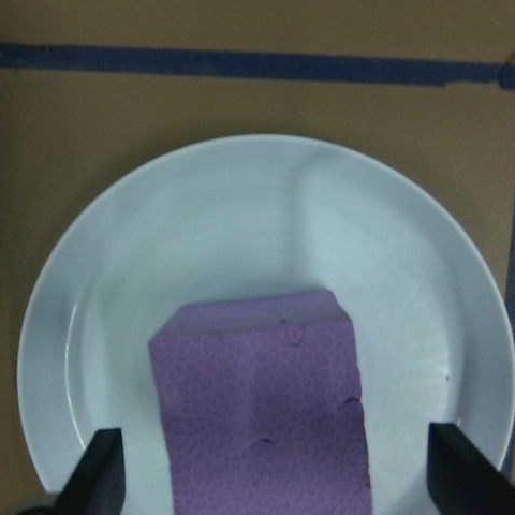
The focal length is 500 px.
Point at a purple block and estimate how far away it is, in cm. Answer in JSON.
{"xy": [259, 408], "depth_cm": 16.4}
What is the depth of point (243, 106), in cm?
21.4
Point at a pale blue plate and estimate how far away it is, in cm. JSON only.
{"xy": [105, 278], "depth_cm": 21.6}
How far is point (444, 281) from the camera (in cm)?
20.8
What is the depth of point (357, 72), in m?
0.211
